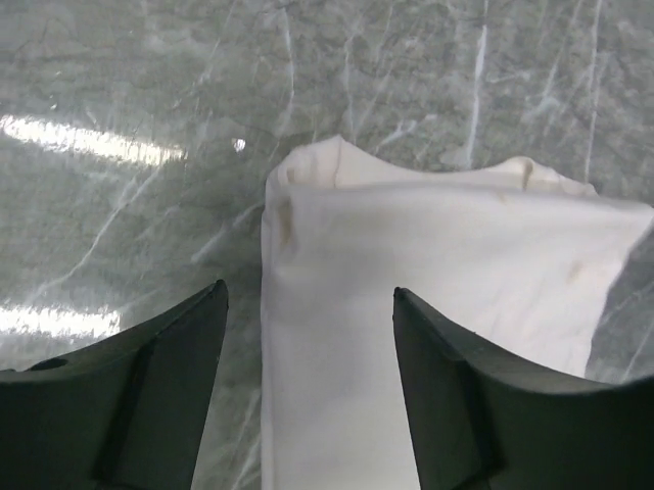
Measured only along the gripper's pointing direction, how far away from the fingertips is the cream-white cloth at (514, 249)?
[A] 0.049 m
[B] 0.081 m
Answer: [B] 0.081 m
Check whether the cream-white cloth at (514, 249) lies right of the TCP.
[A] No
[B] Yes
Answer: [B] Yes
